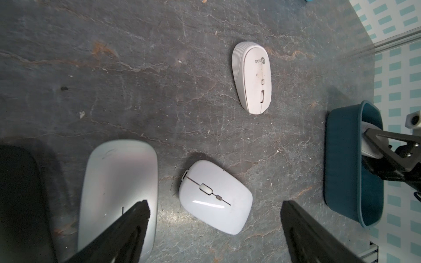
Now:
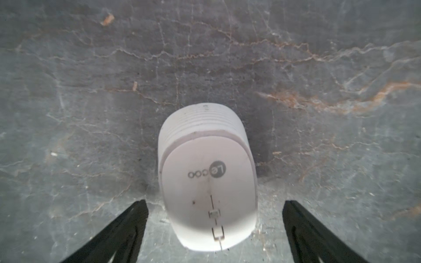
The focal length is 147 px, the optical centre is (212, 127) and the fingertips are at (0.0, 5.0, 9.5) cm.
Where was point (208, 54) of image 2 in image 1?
[241, 25]
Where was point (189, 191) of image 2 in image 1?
[255, 68]
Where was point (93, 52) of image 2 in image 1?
[199, 13]
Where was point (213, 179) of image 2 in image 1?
[262, 64]
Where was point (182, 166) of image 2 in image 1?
[253, 56]
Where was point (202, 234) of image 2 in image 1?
[257, 95]
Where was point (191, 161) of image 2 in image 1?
[255, 55]
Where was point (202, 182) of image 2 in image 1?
[259, 64]
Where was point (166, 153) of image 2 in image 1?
[247, 50]
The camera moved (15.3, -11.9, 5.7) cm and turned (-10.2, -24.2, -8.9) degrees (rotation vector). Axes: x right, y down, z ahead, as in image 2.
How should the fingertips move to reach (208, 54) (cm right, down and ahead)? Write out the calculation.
Match in image 1: (241, 25)
Lens distortion: small
Corrected for the turn = (241, 25) rotated by (10.2, 24.2, 8.9) degrees = (358, -41)
Disparity in x = 358 − 208 = 150 px
Pixels from centre = 358 − 212 = 146 px
Depth = (focal length × move right − pixels from centre × move ahead) / disparity = (147 × 15.3 − 146 × 5.7) / 150 = (2249.1 − 832.2) / 150 = 1416.9 / 150 = 9.4 cm
Right of the camera ≈ -0.2 cm
Down from the camera ≈ -4.4 cm
From the fingertips = (right, down, depth) − fingertips = (-0.2, -4.4, 9.4) − (0.0, 5.0, 9.5) = (-0.2, -9.4, -0.1) cm
Between the fingers? no
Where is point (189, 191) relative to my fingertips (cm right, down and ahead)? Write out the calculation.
Match in image 1: (255, 68)
Lens distortion: small
Corrected for the turn = (255, 68) rotated by (10.2, 24.2, 8.9) degrees = (365, 27)
Disparity in x = 365 − 189 = 176 px
Pixels from centre = 365 − 212 = 153 px
Depth = (focal length × move right − pixels from centre × move ahead) / disparity = (147 × 15.3 − 153 × 5.7) / 176 = (2249.1 − 872.1) / 176 = 1377 / 176 = 7.8 cm
Right of the camera ≈ -1.2 cm
Down from the camera ≈ 3.2 cm
From the fingertips = (right, down, depth) − fingertips = (-1.2, 3.2, 7.8) − (0.0, 5.0, 9.5) = (-1.2, -1.8, -1.7) cm
Between the fingers? no
